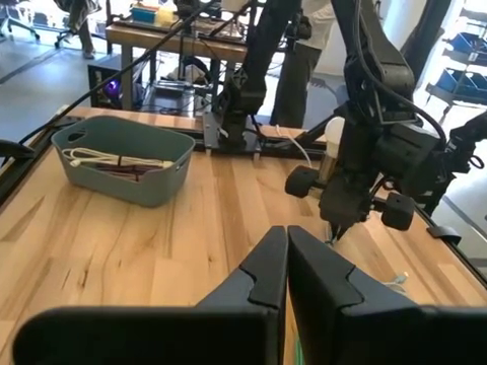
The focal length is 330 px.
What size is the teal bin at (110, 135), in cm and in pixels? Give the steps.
Actual size ≈ 21.6 cm
Opposite edges: (52, 140), (185, 176)
Apparent size = √((185 - 52)² + (176 - 140)²) = 138 px
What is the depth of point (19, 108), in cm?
252.0
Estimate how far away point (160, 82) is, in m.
2.903
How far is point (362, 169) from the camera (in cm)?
42.0
